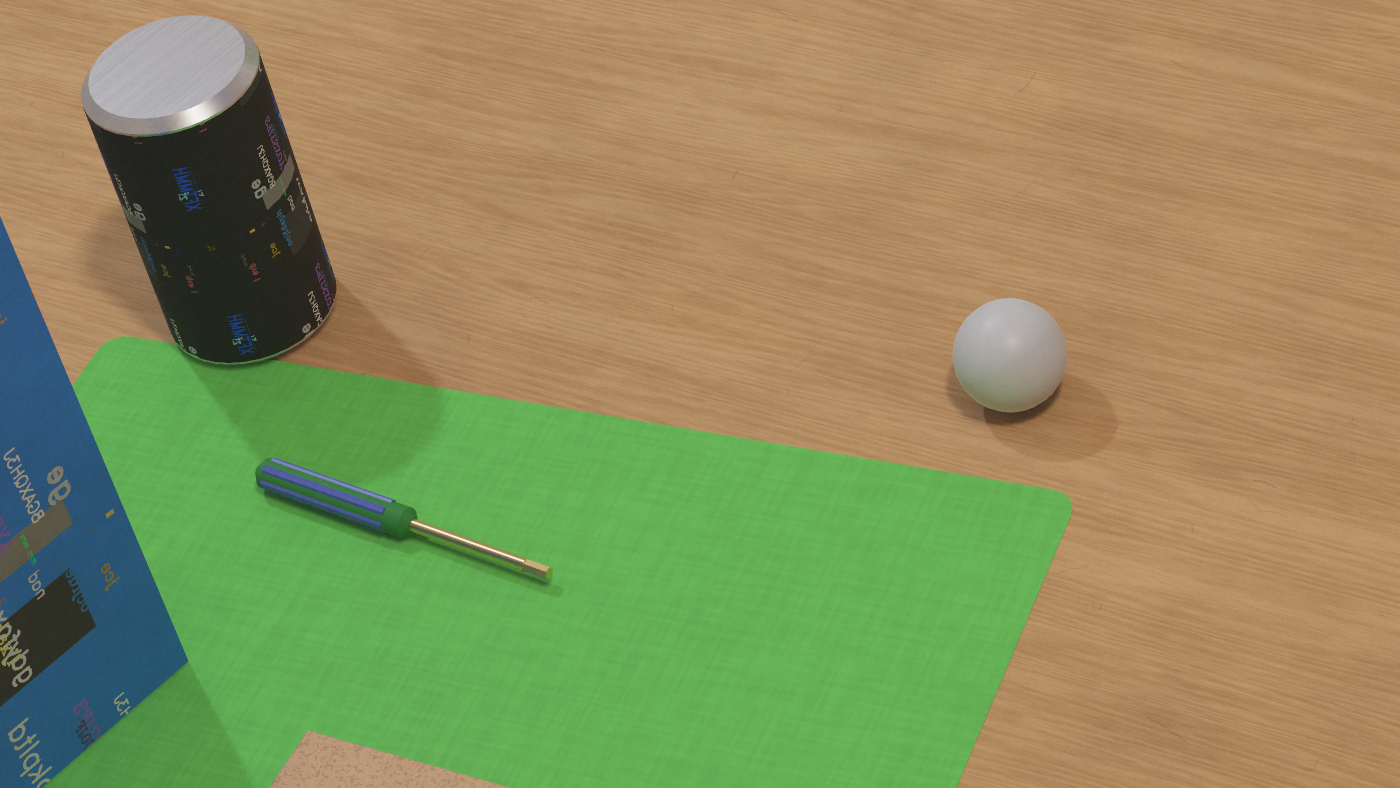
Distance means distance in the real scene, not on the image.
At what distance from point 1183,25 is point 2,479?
51.2 cm

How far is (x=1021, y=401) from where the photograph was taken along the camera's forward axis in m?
1.158

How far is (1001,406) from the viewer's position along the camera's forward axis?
1161 millimetres

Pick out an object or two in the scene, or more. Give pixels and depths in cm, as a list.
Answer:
- screwdriver (373, 511): 118.0 cm

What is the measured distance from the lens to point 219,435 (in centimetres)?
123.9

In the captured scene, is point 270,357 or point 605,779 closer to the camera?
point 605,779

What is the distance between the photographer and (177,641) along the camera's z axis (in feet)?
3.773

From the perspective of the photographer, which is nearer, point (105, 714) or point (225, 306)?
point (105, 714)

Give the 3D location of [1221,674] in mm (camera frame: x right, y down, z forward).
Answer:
(168, 90, 1076)

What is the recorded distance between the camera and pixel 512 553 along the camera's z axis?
115.8cm

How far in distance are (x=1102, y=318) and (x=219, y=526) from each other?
0.326 m

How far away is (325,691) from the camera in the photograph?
1138 mm

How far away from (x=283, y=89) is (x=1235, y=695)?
0.516 metres

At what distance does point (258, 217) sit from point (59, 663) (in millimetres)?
195

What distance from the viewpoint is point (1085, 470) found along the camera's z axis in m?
1.151

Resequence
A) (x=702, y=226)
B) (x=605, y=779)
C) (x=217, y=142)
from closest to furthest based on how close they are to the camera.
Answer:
(x=605, y=779), (x=217, y=142), (x=702, y=226)

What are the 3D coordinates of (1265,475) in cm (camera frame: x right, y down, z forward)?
(19.2, 2.8, 113.5)

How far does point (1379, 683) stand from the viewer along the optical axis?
1.062 meters
